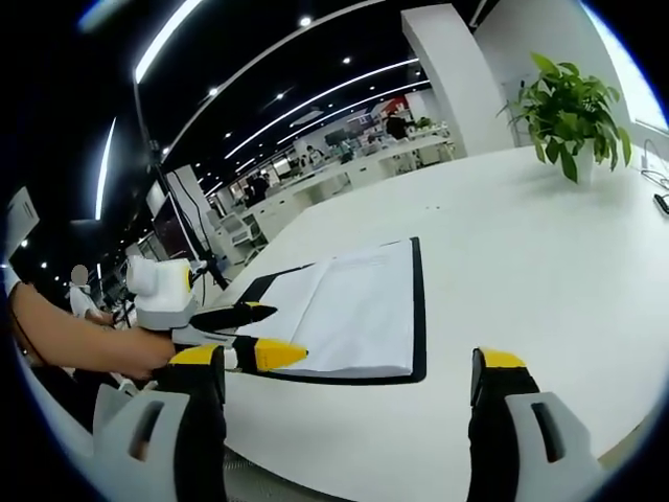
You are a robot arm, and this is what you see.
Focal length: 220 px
Operator: how far between pixel 233,395 and pixel 435,348
Use centimeters.
Robot: Straight-line distance, pixel 233,395 to pixel 435,348: 30.7 cm.
Operator: Find the distance between pixel 435,348 and the camera. Use centimeters.
Robot: The distance from the camera to pixel 435,348 is 22.3 cm.
Operator: Which is the more faraway one, pixel 384,321 or pixel 318,97?
Robot: For pixel 384,321 versus pixel 318,97, the deeper object is pixel 318,97.
Operator: Say how far pixel 318,97 is from pixel 384,321. Use centimeters.
Robot: The segment joining pixel 318,97 and pixel 384,321 has a length of 544.2 cm.
Operator: Tell me the distance from the viewpoint to pixel 233,395. Use centimeters.
Robot: The distance from the camera to pixel 233,395 comes out to 26.8 cm.
